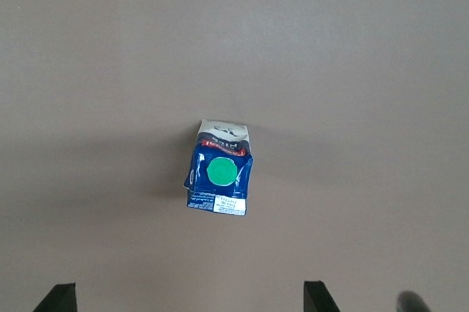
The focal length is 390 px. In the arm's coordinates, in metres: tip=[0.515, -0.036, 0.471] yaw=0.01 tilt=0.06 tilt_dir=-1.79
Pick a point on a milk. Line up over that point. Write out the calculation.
Milk: pixel (219, 168)
Spot straight below the gripper: (207, 158)
Gap right in the picture ~ 0.013 m
Gap up in the picture ~ -0.011 m
Picture right, in the arm's axes = (cos(yaw), sin(yaw)) = (cos(0.01), sin(0.01)) = (1.000, 0.010)
Picture up, in the arm's axes = (-sin(yaw), cos(yaw)) = (-0.010, 1.000)
Move = gap right * picture right + gap up * picture up = 0.013 * (1.000, 0.010) + (-0.011) * (-0.010, 1.000) = (0.013, -0.011) m
New position = tip + move = (0.515, -0.036) + (0.013, -0.011) = (0.528, -0.047) m
Distance to move = sqrt(0.013**2 + (-0.011)**2) = 0.017 m
Lined up to begin with (within 0.02 m)? 0.017 < 0.02, so yes
